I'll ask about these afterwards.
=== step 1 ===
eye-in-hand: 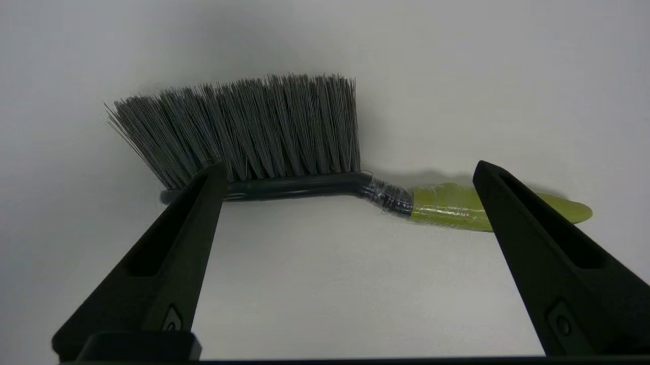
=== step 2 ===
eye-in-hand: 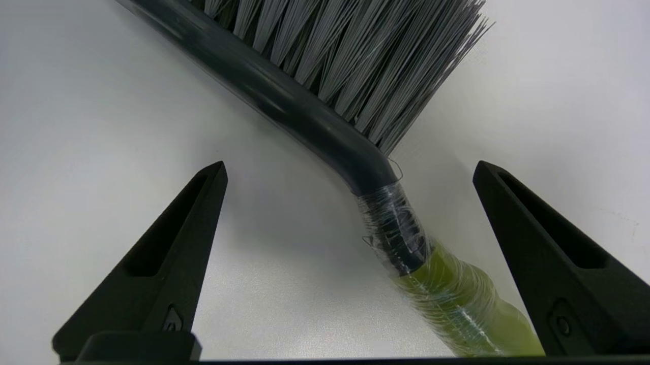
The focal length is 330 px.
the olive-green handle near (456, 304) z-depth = 11 centimeters
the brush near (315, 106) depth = 10 centimeters
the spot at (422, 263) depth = 11 centimeters
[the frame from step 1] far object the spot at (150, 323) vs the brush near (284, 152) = the brush near (284, 152)
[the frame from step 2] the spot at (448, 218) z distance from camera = 14 centimeters
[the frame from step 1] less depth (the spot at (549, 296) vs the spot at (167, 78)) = the spot at (549, 296)
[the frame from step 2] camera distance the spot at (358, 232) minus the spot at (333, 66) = 3 centimeters
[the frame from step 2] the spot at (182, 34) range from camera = 10 centimeters
